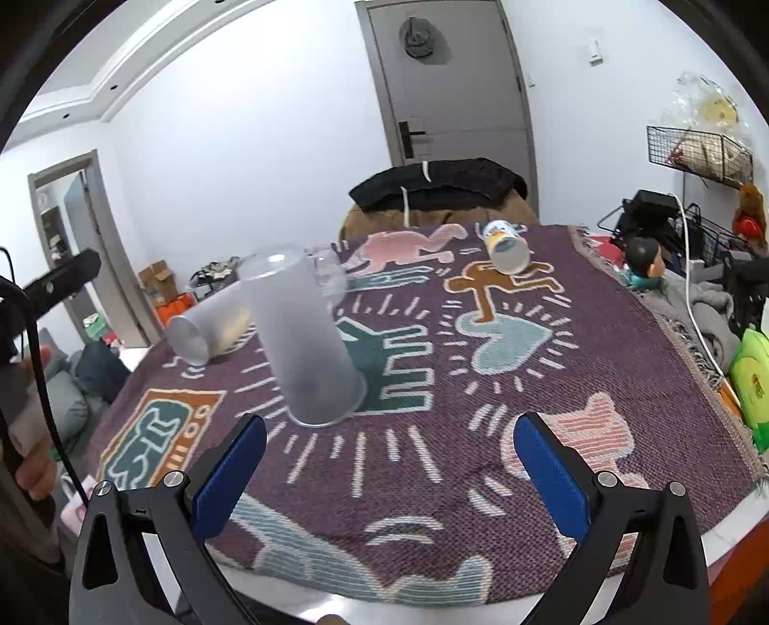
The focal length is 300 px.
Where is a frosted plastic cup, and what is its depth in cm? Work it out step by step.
Location: (321, 385)
Endpoints: (264, 351), (334, 322)
Apparent size = √((334 − 264)² + (351 − 322)²) = 76 px
Physical size ≈ 6.3 cm
Depth = focal length × physical size / apparent size = 300 × 6.3 / 76 = 24.9 cm
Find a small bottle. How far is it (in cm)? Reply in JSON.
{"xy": [505, 246], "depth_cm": 40.5}
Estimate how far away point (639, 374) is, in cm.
21.0
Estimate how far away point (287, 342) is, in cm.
22.0
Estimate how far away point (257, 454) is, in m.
0.10
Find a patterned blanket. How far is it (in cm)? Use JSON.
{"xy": [412, 502], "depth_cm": 18.2}
